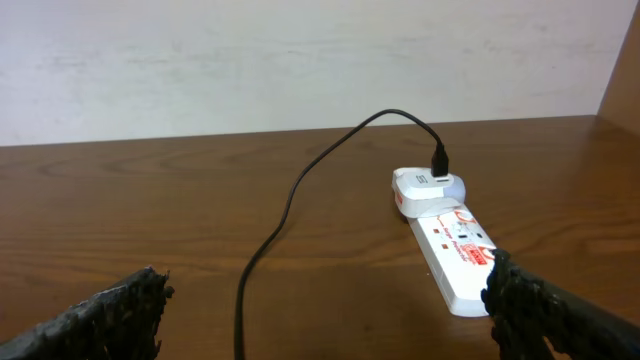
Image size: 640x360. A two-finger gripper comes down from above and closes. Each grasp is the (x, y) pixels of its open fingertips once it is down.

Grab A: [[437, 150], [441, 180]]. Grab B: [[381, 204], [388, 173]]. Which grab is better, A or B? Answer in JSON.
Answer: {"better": "A", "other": "slips"}

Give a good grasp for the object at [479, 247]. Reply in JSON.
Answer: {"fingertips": [[389, 178], [466, 163]]}

